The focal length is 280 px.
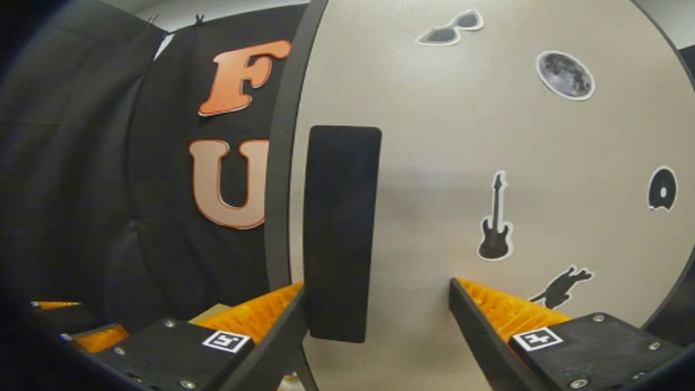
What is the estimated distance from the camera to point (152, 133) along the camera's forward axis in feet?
2.153

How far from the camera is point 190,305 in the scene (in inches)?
27.01

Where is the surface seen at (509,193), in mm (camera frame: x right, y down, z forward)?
(89, 0, 133)

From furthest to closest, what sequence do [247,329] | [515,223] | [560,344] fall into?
[515,223]
[247,329]
[560,344]

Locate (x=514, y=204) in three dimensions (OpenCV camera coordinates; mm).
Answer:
(93, 7, 133)

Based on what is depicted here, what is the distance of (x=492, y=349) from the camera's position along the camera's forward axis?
0.241 feet

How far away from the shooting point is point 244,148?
0.575m

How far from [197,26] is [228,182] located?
70.2 cm

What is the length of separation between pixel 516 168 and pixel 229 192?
0.580 metres

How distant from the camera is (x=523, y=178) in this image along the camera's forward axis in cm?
13.1

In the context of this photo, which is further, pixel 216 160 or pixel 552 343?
pixel 216 160

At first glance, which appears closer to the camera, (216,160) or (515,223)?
(515,223)

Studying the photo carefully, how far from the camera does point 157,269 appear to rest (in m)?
0.661

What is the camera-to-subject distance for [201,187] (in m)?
0.604

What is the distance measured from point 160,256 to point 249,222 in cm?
38.9

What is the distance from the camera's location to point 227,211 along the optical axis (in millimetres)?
590

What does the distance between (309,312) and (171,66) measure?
3.166 feet
